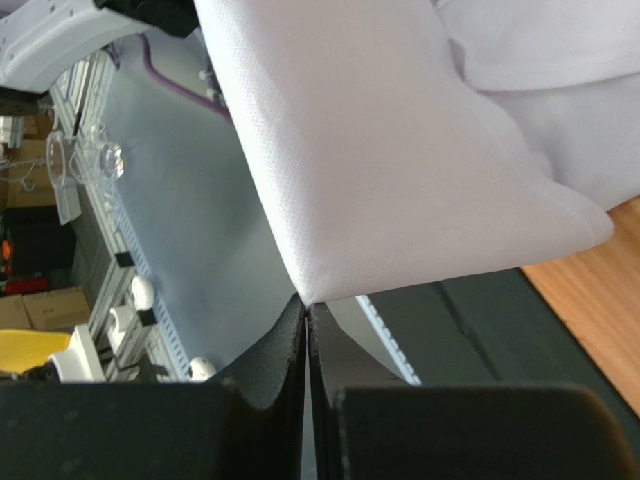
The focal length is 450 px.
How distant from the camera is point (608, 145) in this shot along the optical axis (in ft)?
0.800

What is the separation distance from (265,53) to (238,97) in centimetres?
1.7

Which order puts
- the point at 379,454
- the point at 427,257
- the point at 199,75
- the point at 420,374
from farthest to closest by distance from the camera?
1. the point at 199,75
2. the point at 420,374
3. the point at 427,257
4. the point at 379,454

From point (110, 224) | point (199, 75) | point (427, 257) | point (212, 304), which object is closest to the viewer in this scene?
point (427, 257)

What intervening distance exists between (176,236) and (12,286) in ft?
13.950

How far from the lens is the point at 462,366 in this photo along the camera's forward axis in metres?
0.321

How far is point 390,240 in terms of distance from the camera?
15.9cm

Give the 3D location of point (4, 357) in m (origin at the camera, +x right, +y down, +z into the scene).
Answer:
(-1.672, 0.621, 2.315)

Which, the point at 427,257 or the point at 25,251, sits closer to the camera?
the point at 427,257

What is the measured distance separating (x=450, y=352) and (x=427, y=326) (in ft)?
0.081

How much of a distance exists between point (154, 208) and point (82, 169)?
32.7cm

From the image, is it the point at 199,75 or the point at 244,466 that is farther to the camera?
the point at 199,75

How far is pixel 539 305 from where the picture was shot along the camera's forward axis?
0.280 metres

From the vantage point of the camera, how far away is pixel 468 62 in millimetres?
294

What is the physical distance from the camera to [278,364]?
8.1cm

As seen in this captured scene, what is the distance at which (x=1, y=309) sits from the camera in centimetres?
361.7

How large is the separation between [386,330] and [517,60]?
0.217 m

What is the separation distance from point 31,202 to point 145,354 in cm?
355.1

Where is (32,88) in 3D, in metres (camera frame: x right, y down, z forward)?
(-0.310, -0.164, 0.473)

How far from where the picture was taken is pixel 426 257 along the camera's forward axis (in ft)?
0.540

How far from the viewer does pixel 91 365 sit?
33.34 inches

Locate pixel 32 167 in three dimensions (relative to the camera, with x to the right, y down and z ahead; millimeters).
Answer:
(-2296, -581, 3493)

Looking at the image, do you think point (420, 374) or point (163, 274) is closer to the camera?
point (420, 374)
